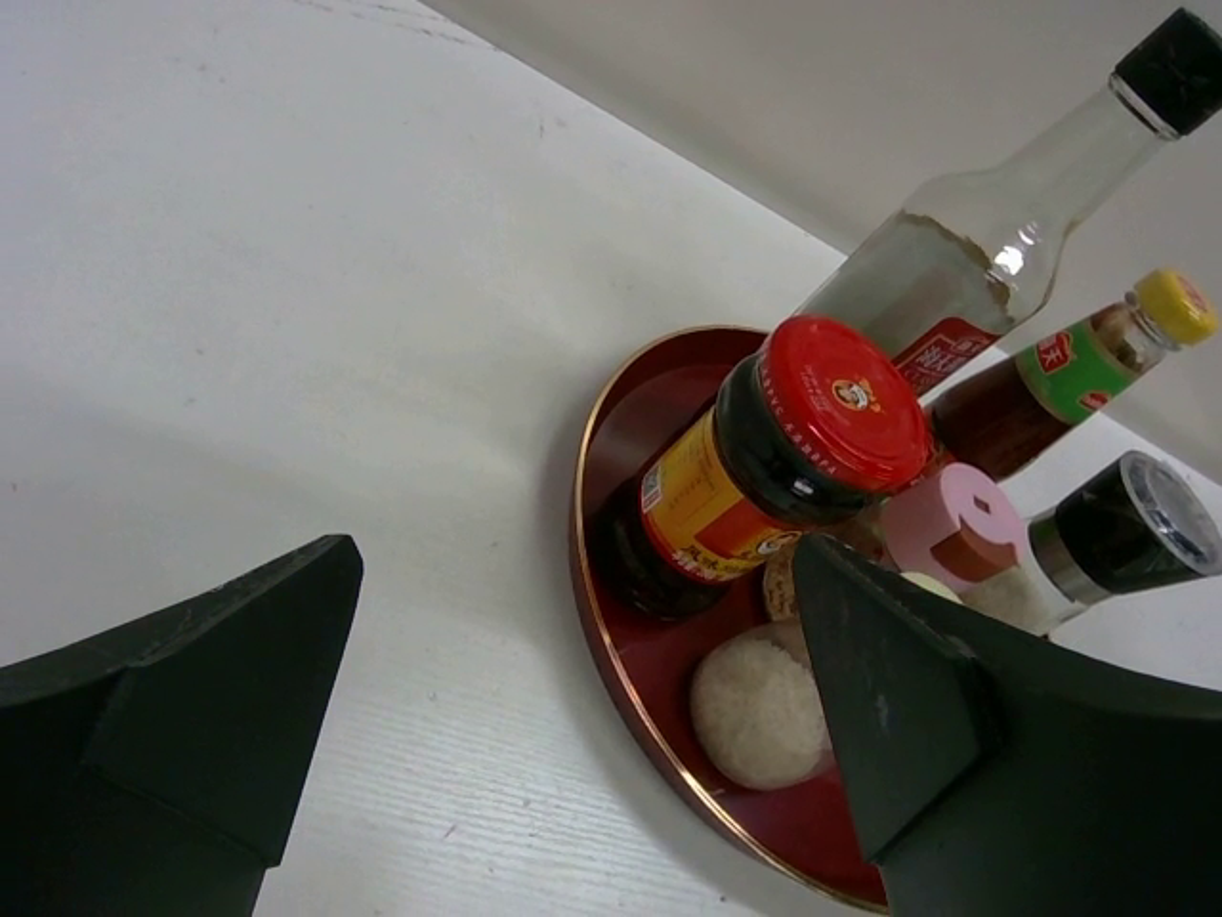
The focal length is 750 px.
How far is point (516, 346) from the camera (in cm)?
37.7
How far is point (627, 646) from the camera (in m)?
0.314
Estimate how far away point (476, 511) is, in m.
0.317
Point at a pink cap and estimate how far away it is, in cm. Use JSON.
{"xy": [951, 526], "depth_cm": 28.4}
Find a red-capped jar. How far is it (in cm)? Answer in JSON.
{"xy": [812, 430], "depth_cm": 22.7}
